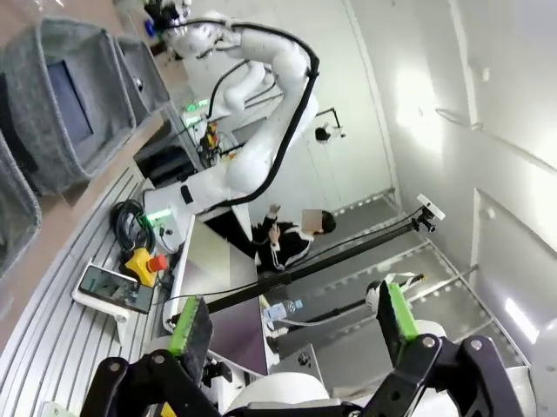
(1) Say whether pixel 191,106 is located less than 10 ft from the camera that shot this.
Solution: Yes
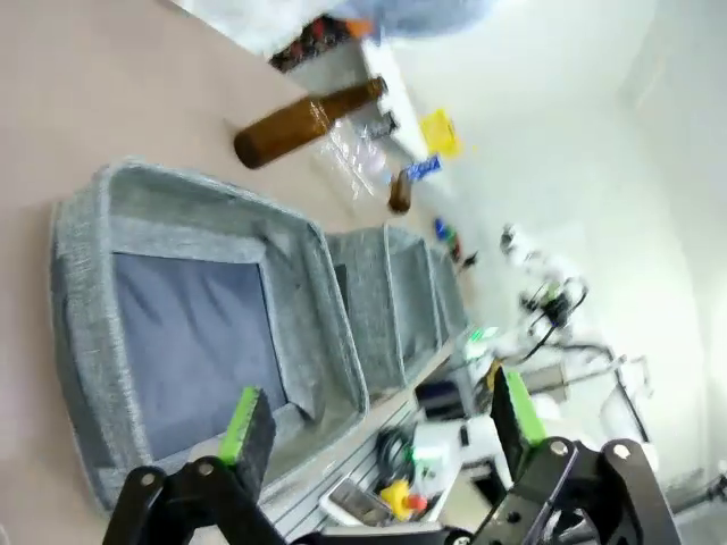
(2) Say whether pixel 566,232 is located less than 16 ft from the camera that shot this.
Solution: Yes
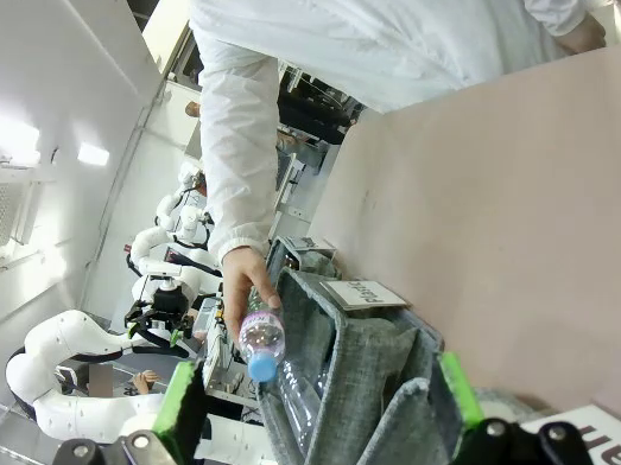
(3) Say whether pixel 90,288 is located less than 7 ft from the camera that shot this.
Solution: No
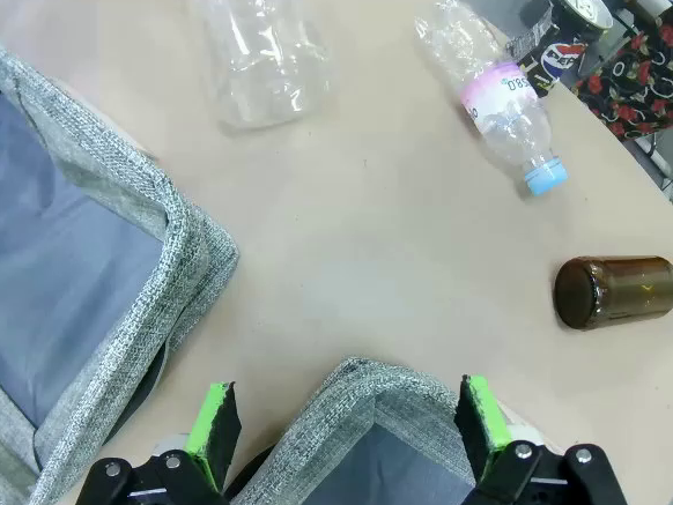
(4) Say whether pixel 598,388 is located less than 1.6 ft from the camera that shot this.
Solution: Yes
